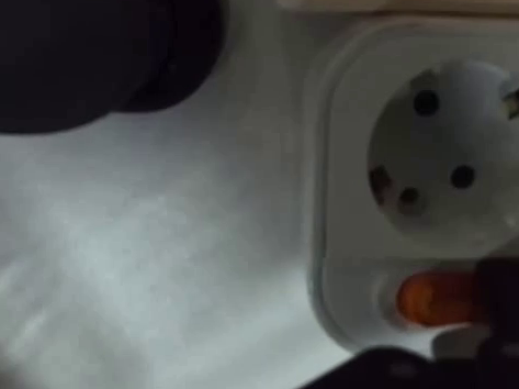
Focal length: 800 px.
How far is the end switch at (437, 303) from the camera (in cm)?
17.5
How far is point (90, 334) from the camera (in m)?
0.203
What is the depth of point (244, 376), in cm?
21.3
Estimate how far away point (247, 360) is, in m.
0.211
